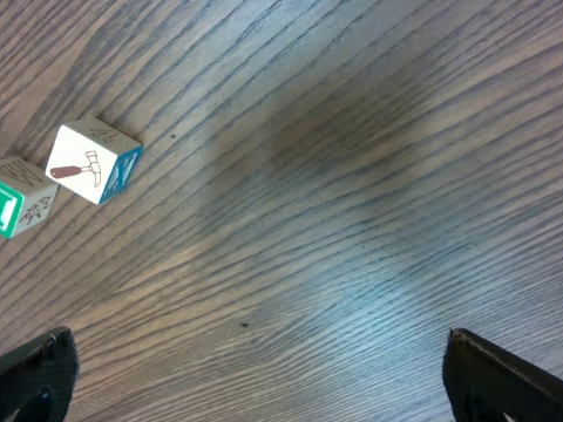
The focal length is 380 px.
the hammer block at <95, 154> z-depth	7 inches
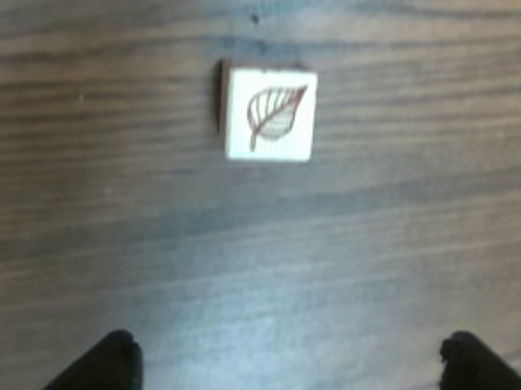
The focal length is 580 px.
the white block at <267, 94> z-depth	7 inches
